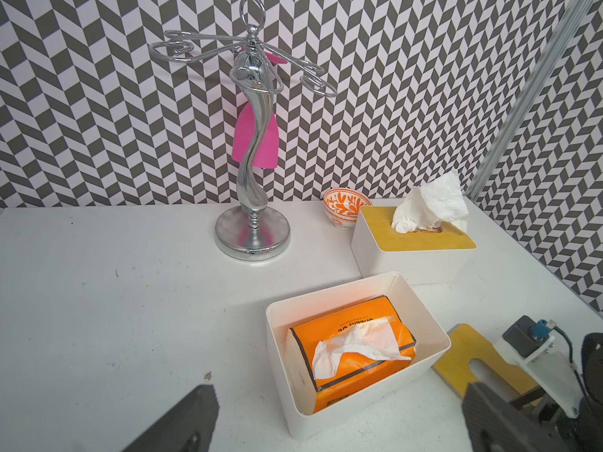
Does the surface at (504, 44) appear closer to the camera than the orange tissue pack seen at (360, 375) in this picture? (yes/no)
no
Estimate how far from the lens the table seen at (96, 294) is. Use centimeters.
Maybe 41.6 cm.
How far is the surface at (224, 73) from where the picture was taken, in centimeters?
I'd estimate 49.1 cm.
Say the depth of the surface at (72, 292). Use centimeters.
Roughly 41.5 cm.
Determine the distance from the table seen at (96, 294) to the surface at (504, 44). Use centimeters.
Best guess: 93.9 cm.
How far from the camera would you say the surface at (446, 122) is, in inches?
26.3 in or so.
